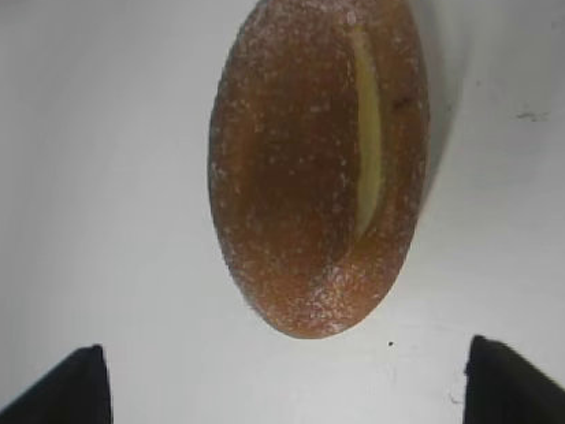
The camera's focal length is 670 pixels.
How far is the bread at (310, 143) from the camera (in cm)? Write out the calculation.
True span ≈ 6.1 cm
Edge pixels: (209, 139), (426, 149)
Apparent span = sqrt((426 - 209)^2 + (149 - 139)^2) = 217 px
Depth = focal length * true span / apparent span = 670 * 6.1 / 217 = 18.8 cm
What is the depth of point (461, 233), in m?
0.23
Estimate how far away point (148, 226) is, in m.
0.25
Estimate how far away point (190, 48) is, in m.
0.24
